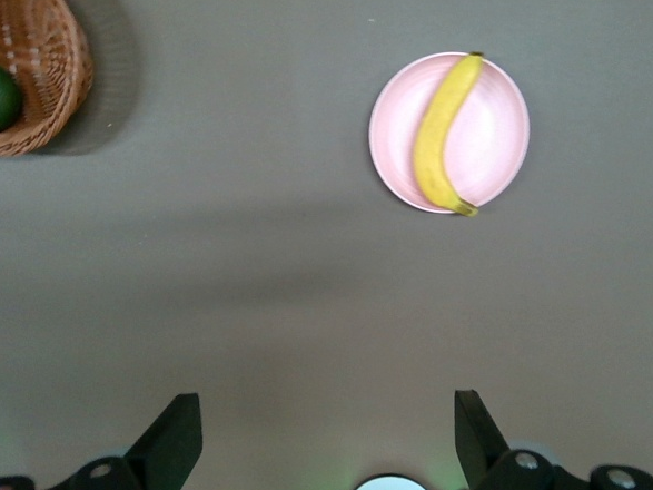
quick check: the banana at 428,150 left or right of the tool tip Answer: right
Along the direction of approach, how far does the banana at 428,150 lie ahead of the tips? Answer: 38.4 centimeters
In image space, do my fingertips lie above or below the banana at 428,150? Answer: below
